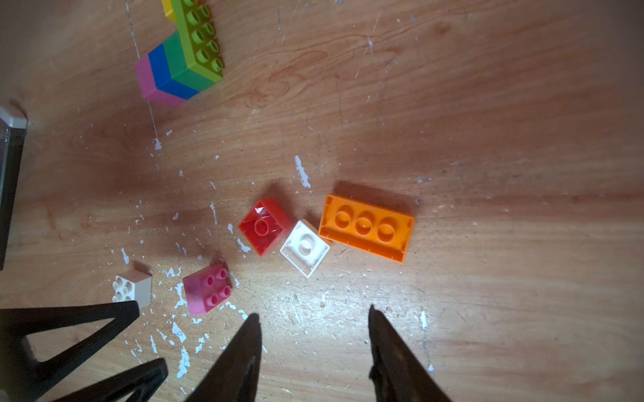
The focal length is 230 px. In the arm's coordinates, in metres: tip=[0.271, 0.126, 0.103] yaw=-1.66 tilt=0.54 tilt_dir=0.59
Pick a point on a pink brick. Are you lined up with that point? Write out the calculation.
Pink brick: pixel (206, 285)
Where the gripper would land: (356, 258)
Offset right in the picture ≈ -0.128 m
Offset up in the picture ≈ -0.030 m
Picture right, in the arm's axes = (cos(yaw), sin(yaw)) = (cos(-1.66), sin(-1.66)) = (-0.089, -0.996)
Picture up, in the arm's axes = (-sin(yaw), cos(yaw)) = (0.996, -0.089)
Move = offset right × picture right + offset up × picture up = -0.128 × (-0.089, -0.996) + (-0.030) × (0.996, -0.089) = (-0.018, 0.130) m
Target = tip + move = (0.271, 0.126) + (-0.018, 0.130) = (0.253, 0.256) m
Length of the move = √((-0.018)² + 0.130²) = 0.131 m
Lined up (within 0.02 m)? 0.131 ≥ 0.02, so no
